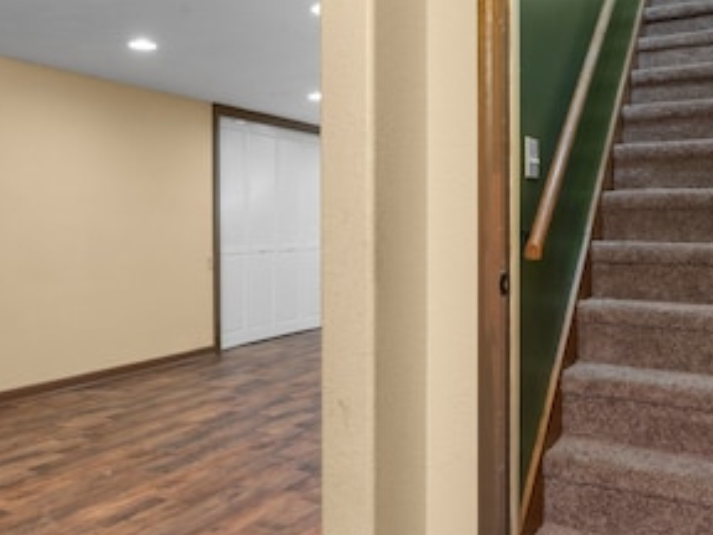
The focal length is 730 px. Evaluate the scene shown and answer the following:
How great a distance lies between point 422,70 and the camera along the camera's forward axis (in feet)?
6.40

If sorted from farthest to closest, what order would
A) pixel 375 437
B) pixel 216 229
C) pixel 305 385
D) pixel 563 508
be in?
1. pixel 216 229
2. pixel 305 385
3. pixel 563 508
4. pixel 375 437

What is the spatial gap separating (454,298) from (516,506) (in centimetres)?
59

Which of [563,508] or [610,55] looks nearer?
[563,508]

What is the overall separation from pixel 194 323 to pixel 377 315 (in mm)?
4864

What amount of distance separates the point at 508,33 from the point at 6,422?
388 centimetres

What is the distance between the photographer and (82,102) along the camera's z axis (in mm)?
5260

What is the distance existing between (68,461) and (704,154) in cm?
325

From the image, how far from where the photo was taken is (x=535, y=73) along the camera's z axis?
2.25 metres

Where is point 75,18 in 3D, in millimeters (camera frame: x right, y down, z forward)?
(-1528, -1350, 3804)

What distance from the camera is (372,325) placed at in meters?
1.76

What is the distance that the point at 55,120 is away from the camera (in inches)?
199

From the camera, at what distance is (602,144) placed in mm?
3052

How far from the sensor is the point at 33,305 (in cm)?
499

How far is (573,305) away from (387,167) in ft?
3.58

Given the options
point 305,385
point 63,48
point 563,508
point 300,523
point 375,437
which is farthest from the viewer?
point 305,385

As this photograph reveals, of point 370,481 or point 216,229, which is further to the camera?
point 216,229

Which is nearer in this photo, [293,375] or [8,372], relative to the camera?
[8,372]

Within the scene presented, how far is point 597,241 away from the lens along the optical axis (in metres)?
2.89

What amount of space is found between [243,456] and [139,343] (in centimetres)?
245

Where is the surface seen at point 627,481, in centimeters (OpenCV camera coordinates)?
(76, 60, 216)

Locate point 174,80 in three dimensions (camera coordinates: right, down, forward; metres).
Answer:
(-1.40, -1.44, 5.45)

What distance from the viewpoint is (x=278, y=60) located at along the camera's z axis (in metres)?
4.87
